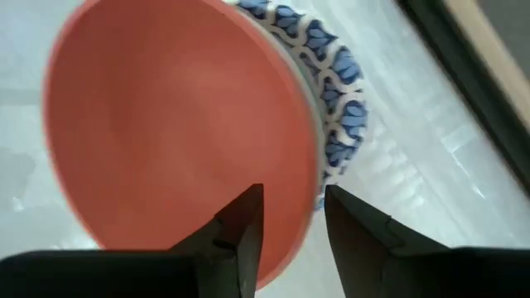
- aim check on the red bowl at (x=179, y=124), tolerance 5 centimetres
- nope
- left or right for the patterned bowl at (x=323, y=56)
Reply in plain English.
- In the photo, the patterned bowl at (x=323, y=56) is found to the right of the gripper.
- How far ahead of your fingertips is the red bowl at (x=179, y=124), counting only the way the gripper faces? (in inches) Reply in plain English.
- Depth-wise, along the approach, the red bowl at (x=179, y=124) lies in front of the fingers by 3.3 inches.
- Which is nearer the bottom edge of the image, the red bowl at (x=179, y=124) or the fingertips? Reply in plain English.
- The fingertips are nearer the bottom of the image than the red bowl at (x=179, y=124).
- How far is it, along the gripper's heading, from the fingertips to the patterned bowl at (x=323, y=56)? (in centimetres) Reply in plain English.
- Only counting the approach direction, the patterned bowl at (x=323, y=56) is forward of the fingertip plane by 10.2 centimetres.
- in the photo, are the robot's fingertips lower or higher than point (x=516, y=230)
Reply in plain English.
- In the photo, the robot's fingertips appear higher than point (x=516, y=230).
